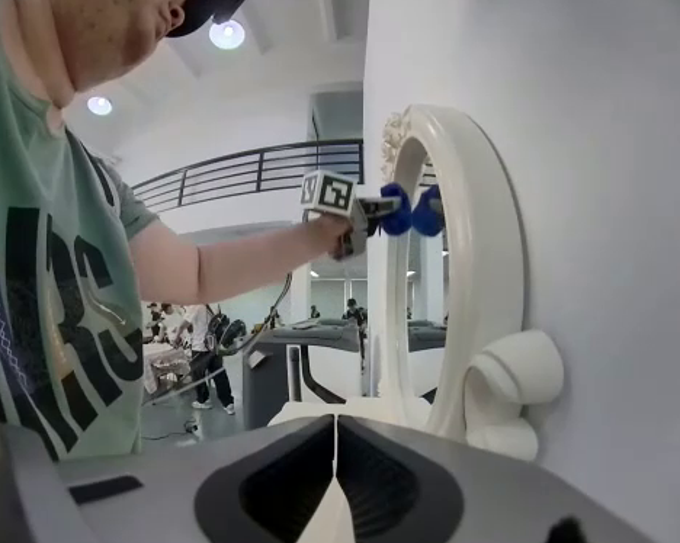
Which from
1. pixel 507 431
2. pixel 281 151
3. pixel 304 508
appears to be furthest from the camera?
pixel 281 151

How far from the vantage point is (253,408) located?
99.6cm

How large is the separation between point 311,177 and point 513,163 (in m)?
0.294

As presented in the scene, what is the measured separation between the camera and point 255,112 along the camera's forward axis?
10.182 ft

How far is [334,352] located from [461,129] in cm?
110.3

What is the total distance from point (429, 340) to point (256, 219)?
2.540m

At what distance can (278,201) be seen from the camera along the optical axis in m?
2.772

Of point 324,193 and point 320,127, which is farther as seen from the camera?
point 320,127

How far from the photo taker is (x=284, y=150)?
117.55 inches

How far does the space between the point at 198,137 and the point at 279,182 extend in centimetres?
188.3

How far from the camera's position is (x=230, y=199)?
2860 millimetres

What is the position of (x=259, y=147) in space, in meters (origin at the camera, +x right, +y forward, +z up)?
(-1.155, 3.004, 1.859)

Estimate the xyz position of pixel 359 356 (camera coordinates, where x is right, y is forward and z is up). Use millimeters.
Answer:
(112, 1162, -472)

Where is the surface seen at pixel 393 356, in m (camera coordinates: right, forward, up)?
(0.157, 0.598, -0.244)

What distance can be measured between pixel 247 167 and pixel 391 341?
3.293 m

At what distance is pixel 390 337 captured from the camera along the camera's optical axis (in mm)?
621

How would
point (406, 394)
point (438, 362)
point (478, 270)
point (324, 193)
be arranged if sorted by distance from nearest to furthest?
point (478, 270)
point (324, 193)
point (406, 394)
point (438, 362)

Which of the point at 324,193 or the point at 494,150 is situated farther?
the point at 324,193

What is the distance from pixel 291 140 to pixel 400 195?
3214 millimetres

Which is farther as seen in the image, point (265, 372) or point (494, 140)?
point (265, 372)

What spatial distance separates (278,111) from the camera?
3083mm

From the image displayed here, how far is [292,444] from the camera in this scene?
0.208 ft

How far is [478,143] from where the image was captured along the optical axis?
0.556 ft
